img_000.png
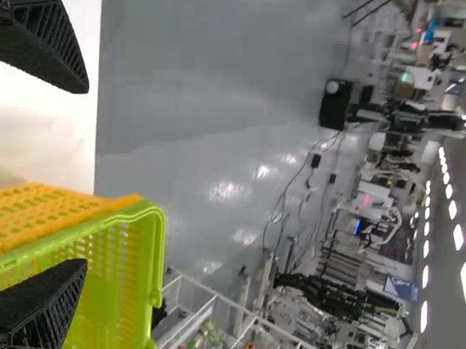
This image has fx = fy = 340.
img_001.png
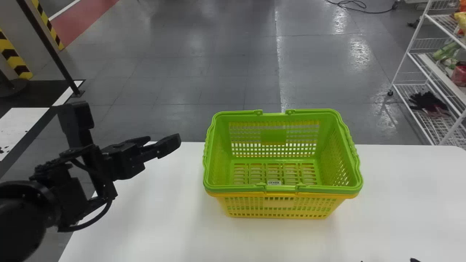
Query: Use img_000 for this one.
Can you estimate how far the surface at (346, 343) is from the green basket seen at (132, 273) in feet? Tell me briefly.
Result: ~11.1 ft
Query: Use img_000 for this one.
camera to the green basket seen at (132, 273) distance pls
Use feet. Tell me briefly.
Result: Somewhere near 1.4 ft.
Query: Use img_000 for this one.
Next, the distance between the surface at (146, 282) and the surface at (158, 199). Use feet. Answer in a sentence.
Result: They're about 4.9 ft apart.
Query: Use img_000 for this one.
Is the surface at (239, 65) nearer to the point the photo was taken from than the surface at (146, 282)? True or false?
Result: false
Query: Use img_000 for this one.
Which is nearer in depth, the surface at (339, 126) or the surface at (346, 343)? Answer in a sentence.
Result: That would be the surface at (346, 343).
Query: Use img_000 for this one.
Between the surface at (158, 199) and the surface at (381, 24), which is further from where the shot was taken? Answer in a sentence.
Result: The surface at (381, 24) is further away.
